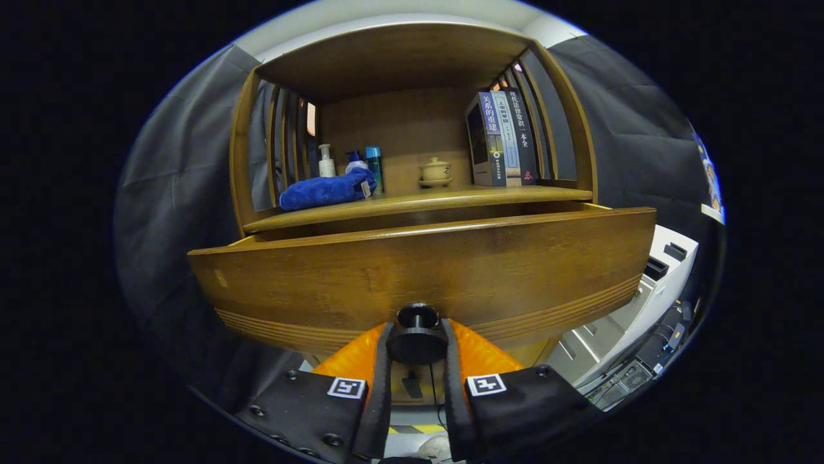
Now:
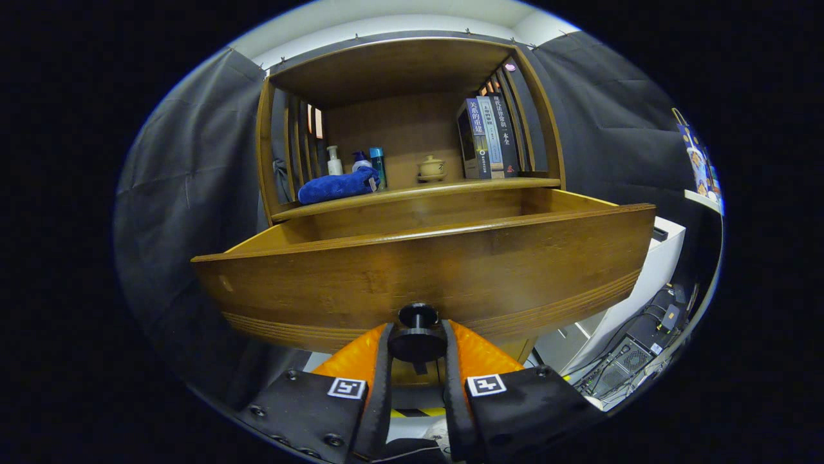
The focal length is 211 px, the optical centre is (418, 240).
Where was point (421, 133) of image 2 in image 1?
[425, 131]
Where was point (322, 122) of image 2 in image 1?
[316, 118]
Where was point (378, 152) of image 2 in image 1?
[375, 152]
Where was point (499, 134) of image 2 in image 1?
[517, 134]
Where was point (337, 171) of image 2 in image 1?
[329, 173]
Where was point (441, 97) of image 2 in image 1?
[450, 92]
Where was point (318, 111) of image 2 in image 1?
[311, 105]
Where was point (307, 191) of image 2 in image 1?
[289, 195]
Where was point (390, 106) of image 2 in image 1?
[391, 101]
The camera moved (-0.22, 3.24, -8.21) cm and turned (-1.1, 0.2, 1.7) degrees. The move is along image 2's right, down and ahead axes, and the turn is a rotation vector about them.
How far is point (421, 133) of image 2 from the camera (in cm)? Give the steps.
Same point in image 1: (425, 131)
Lens distortion: too large to triangulate
Depth ≈ 63.0 cm
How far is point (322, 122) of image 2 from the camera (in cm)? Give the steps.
Same point in image 1: (316, 118)
Lens distortion: too large to triangulate
Depth ≈ 58.5 cm
